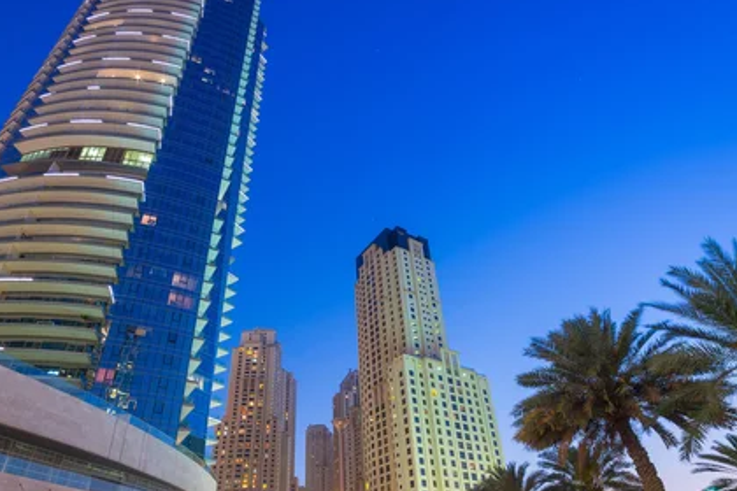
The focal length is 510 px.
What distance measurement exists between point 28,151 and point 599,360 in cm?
8261

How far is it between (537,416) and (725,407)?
6.73 m

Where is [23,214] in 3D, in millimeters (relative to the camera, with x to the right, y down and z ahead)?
(-44665, -3887, 64844)

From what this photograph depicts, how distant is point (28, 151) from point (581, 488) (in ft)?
270

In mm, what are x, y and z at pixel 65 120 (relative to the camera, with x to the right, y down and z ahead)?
(-45278, -18604, 75762)

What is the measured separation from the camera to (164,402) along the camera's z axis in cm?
5948

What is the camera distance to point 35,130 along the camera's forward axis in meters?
74.2

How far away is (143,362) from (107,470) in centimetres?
1978

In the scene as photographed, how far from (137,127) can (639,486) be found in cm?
7493

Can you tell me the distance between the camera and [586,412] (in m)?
20.4

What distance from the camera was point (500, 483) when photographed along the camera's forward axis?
37878 millimetres

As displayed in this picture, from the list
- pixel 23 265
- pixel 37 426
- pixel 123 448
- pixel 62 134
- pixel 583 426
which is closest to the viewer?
pixel 583 426

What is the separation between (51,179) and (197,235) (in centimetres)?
1988

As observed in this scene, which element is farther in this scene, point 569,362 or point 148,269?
point 148,269

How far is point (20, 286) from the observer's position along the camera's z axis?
5889 centimetres

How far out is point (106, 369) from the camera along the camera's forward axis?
5831cm

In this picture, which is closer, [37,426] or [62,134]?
[37,426]

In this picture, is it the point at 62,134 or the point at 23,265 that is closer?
the point at 23,265

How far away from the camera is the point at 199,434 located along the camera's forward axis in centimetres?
6558

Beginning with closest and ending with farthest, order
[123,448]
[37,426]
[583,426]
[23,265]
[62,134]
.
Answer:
[583,426] < [37,426] < [123,448] < [23,265] < [62,134]

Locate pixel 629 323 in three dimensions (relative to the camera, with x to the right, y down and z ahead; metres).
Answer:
(10.88, 3.32, 21.69)

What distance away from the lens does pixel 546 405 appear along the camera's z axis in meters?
21.6

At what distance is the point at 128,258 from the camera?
218 ft
